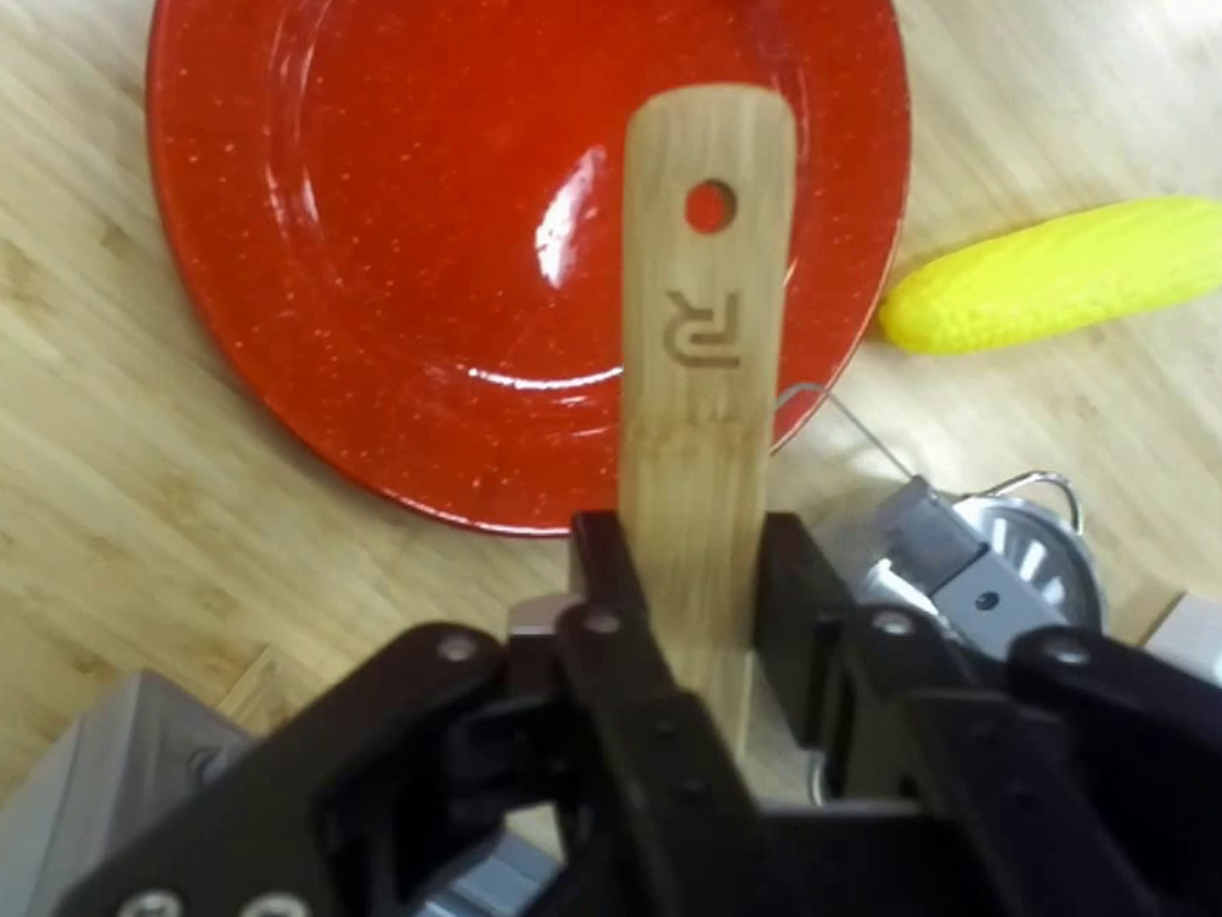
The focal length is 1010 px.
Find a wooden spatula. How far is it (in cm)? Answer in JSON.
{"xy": [713, 133], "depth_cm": 14.2}
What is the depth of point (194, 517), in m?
0.330
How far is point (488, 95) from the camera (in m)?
0.334
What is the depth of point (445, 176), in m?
0.334
